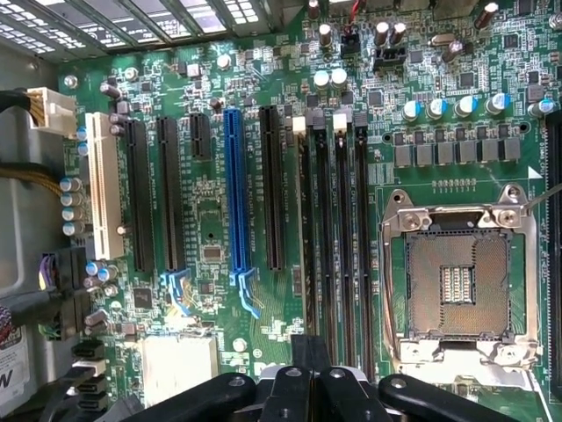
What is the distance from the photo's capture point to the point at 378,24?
0.182 m

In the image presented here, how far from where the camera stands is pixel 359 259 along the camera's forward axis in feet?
0.619

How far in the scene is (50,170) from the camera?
0.693ft

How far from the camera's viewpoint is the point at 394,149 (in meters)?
0.183

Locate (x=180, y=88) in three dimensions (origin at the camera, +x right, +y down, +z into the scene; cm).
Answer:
(-5.9, -7.5, 20.4)

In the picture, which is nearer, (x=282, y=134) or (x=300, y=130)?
(x=300, y=130)

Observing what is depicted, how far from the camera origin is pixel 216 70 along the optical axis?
0.200 metres

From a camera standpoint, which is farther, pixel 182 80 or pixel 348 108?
pixel 182 80

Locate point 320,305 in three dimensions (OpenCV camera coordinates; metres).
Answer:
(0.022, 0.051, 0.194)

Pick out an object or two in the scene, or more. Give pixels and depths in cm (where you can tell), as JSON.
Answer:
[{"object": "thin strip", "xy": [306, 237]}, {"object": "bare processor socket", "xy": [456, 278], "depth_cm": 18.2}]

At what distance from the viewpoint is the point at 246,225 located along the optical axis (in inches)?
7.77

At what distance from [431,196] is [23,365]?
249 millimetres

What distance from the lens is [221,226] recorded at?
0.670 feet

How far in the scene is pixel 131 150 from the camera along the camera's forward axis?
201 millimetres

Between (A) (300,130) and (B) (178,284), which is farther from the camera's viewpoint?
(B) (178,284)

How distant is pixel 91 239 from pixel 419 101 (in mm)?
207

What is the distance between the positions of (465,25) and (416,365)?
0.179 meters

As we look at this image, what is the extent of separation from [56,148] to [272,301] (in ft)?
0.550
